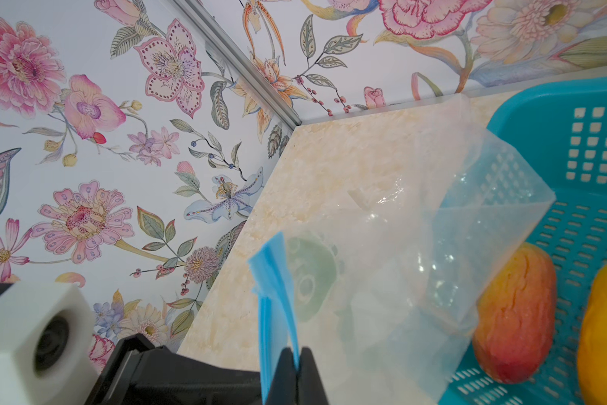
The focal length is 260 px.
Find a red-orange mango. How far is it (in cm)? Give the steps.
Pixel: (514, 314)
Endpoints: (507, 383), (527, 243)
Size in the image = √((527 − 507)² + (383 − 243)²) = 141 px
Real size ≈ 11.1 cm
Distance = focal length × real size ÷ size in the image = 260 × 11.1 ÷ 141 = 20.5 cm
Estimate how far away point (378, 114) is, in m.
0.513
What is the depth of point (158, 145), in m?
0.561
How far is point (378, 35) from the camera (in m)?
0.414
